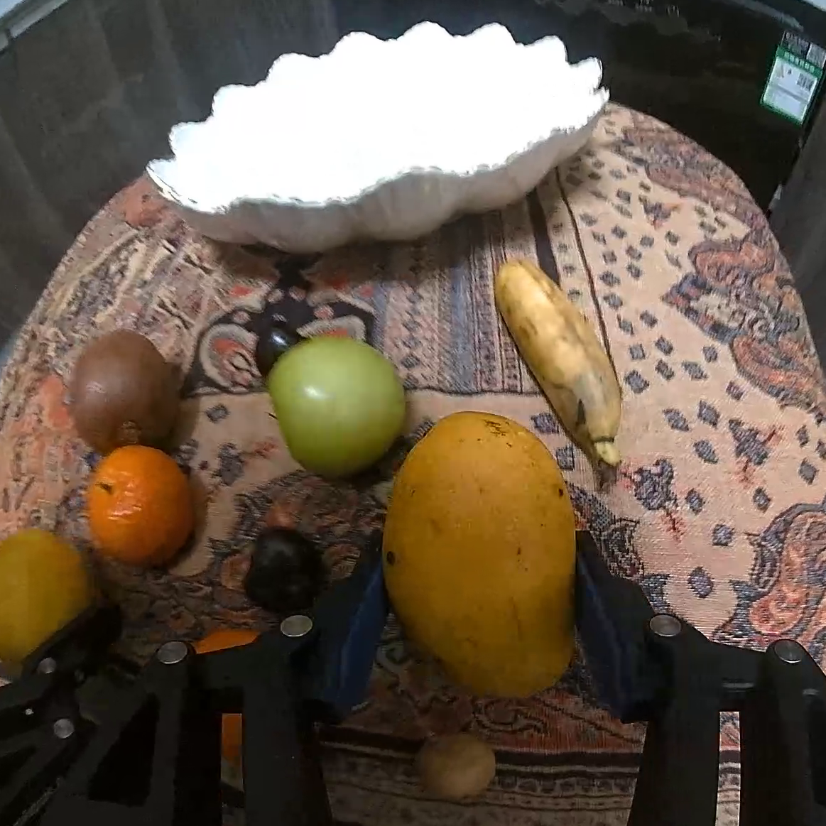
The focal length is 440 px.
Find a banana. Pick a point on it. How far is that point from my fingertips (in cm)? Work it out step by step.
Where the fingertips would meet: at (481, 547), depth ≈ 12.9 cm
Banana: at (561, 349), depth ≈ 14.9 cm
Forward = object depth - fingertip depth = 14.9 - 12.9 = 2.0 cm
Right of the fingertips ≈ 2.8 cm
Down from the fingertips ≈ -6.3 cm
Total distance = √(forward² + right² + down²) = √(2.0² + 2.8² + (-6.3)²) = 7.2 cm
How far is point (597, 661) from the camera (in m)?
0.078
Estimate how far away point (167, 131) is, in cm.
34.3
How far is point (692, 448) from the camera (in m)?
0.158
